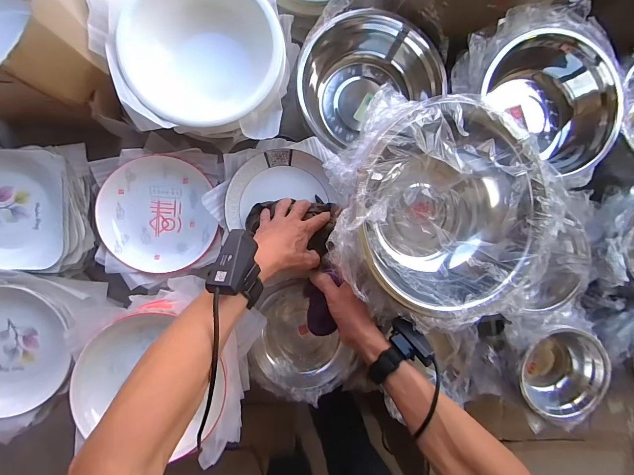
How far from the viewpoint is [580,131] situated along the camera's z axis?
0.562 metres

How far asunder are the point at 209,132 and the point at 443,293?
43.3cm

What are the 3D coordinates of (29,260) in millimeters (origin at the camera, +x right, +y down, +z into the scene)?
(-444, 35, 482)

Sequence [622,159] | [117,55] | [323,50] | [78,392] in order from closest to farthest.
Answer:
[78,392] < [117,55] < [323,50] < [622,159]

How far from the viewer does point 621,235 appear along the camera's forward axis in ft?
1.835

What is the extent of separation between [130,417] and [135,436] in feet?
0.047

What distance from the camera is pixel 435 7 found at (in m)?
0.552

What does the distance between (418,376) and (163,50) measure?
61.7cm

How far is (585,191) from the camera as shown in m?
0.575

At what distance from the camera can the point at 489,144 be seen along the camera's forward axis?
40.5 cm

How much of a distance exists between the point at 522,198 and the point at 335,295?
29.9cm

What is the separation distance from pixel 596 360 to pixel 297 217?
2.041ft

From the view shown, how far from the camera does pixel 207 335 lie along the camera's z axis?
30.3 centimetres

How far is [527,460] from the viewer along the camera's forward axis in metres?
1.024

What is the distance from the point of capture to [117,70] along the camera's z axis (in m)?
0.466

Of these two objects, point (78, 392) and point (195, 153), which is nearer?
point (78, 392)

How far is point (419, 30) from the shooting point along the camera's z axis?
1.848ft

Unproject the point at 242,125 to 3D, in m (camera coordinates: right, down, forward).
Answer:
(-0.122, -0.185, 0.512)

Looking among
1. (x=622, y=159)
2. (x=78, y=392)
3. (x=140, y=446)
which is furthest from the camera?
(x=622, y=159)

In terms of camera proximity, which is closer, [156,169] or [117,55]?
[117,55]

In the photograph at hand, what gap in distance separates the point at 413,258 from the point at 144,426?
385 millimetres

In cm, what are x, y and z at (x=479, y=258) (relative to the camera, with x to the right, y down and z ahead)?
(23.2, 3.0, 44.4)

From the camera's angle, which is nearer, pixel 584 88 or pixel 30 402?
pixel 30 402
